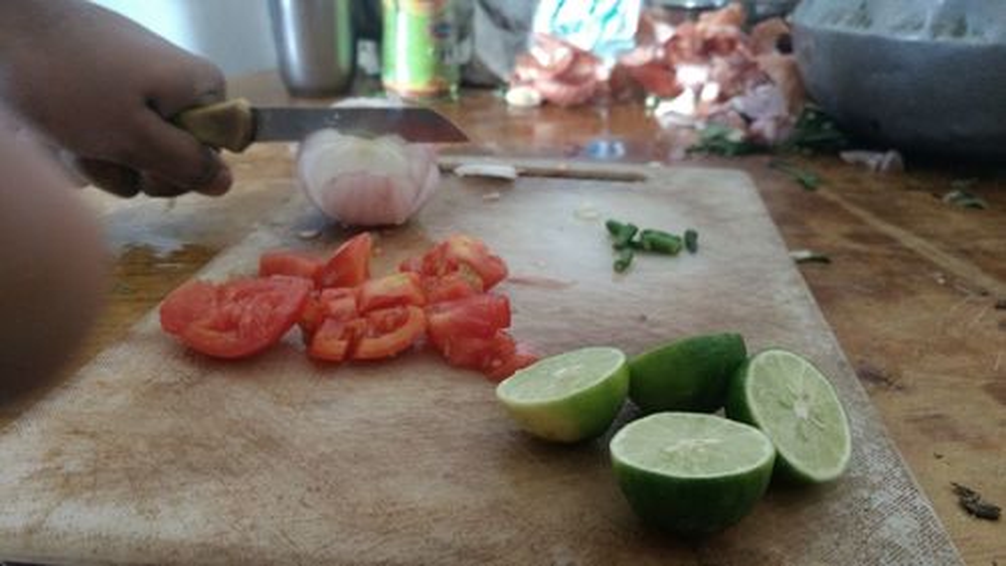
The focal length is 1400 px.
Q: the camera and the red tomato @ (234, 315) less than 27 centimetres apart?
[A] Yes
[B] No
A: [B] No
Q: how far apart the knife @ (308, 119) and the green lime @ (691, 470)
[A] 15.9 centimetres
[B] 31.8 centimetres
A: [B] 31.8 centimetres
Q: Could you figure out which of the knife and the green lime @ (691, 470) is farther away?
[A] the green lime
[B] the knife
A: [B] the knife
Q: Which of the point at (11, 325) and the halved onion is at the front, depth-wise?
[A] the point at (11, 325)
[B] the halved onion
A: [A] the point at (11, 325)
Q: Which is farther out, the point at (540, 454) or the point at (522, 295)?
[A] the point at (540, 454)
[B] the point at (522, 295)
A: [B] the point at (522, 295)
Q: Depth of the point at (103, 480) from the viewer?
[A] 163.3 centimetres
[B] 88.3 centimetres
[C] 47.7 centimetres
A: [C] 47.7 centimetres
